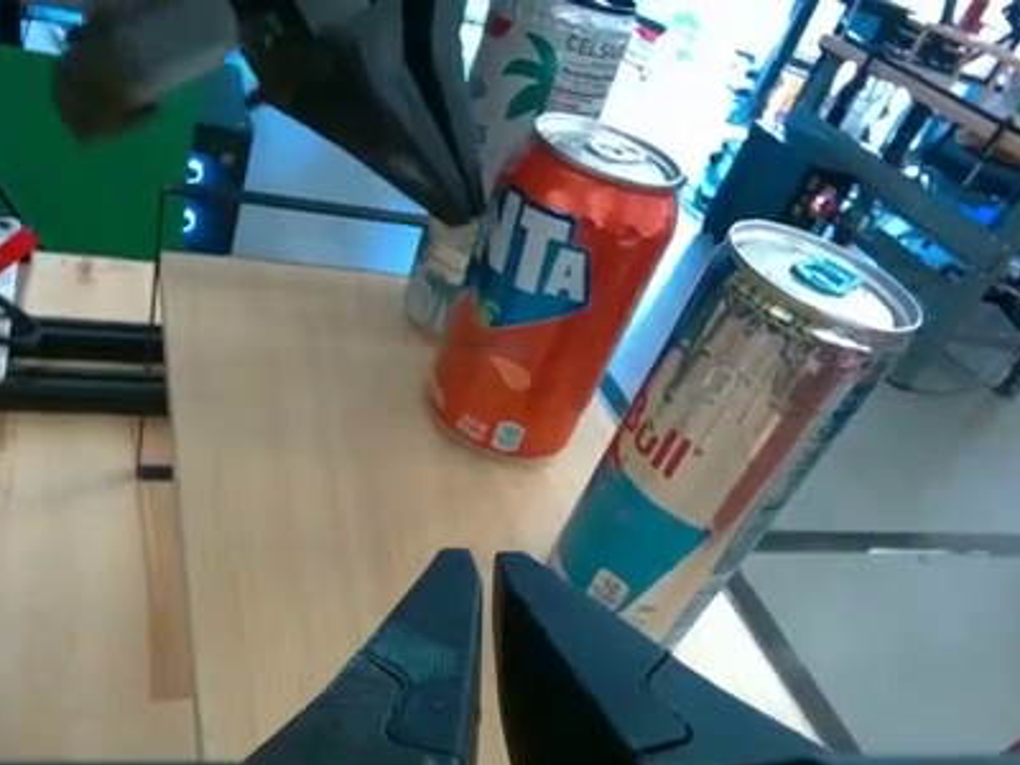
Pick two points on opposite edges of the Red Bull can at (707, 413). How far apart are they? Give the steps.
True size ≈ 4.9 cm
Endpoints: (651, 373), (801, 479)
Size in pixels = √((801 - 651)² + (479 - 373)²) = 184 px
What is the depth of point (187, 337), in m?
0.346
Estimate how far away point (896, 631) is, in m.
1.893
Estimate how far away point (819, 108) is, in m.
3.375
